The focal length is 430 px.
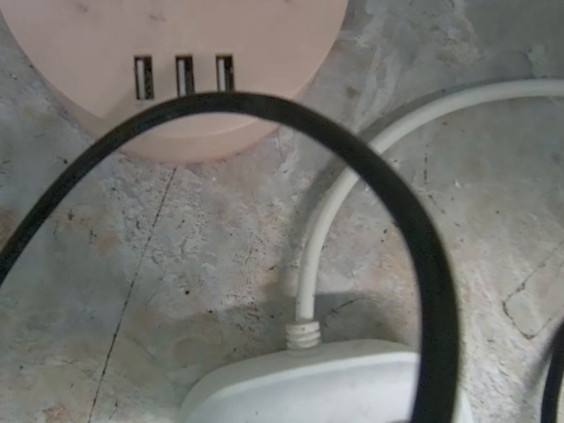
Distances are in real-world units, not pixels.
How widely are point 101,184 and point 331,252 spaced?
0.286 ft

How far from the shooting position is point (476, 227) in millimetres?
179

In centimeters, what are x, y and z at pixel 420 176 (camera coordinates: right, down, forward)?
(5.3, -1.2, 17.6)

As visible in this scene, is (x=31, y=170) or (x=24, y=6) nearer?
(x=24, y=6)

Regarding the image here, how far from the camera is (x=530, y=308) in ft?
0.59

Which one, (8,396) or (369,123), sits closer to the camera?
(8,396)

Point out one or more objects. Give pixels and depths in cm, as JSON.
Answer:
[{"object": "square white socket hub", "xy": [332, 404], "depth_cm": 12.9}]

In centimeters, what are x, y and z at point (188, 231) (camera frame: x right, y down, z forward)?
(-3.4, 0.7, 15.5)

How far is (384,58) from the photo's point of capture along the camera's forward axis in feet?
0.58

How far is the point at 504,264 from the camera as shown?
18.0 cm

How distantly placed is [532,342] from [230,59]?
0.15m

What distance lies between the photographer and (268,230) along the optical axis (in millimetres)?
161

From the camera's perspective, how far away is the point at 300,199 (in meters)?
0.17

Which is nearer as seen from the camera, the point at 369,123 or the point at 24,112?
the point at 24,112

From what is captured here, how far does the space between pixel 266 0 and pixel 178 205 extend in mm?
68

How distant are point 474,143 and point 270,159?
0.268ft

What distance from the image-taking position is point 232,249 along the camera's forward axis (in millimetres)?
157

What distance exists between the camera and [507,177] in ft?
0.60
